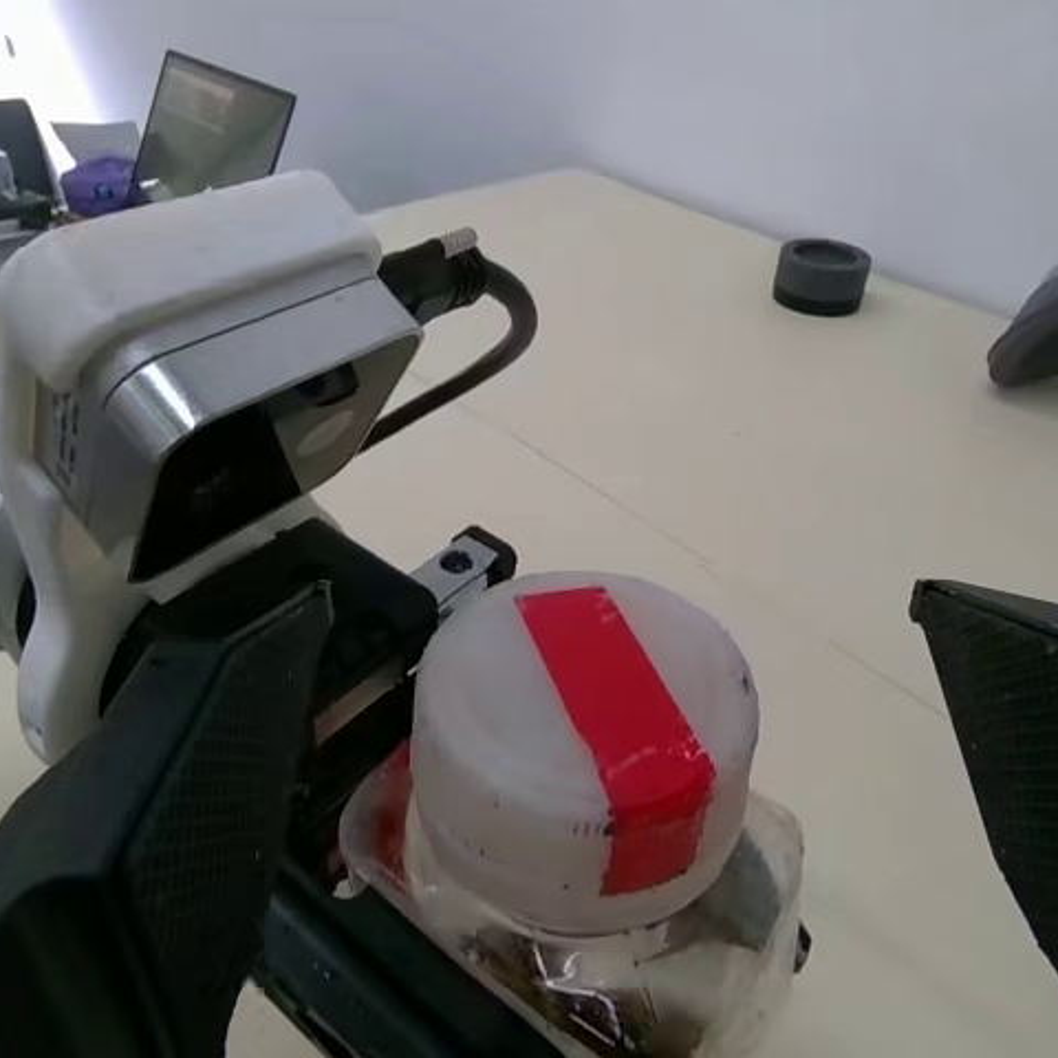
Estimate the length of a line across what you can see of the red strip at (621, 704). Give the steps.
True size ≈ 3.7 cm
Edge pixels: (587, 588), (671, 876)
Apparent size = √((671 − 587)² + (876 − 588)²) = 300 px
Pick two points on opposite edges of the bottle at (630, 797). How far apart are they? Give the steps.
True size ≈ 5.2 cm
Edge pixels: (479, 978), (744, 662)
Apparent size = √((744 − 479)² + (978 − 662)²) = 412 px
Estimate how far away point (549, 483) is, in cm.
42.8
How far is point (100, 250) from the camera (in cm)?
9.8
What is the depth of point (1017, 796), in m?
0.083
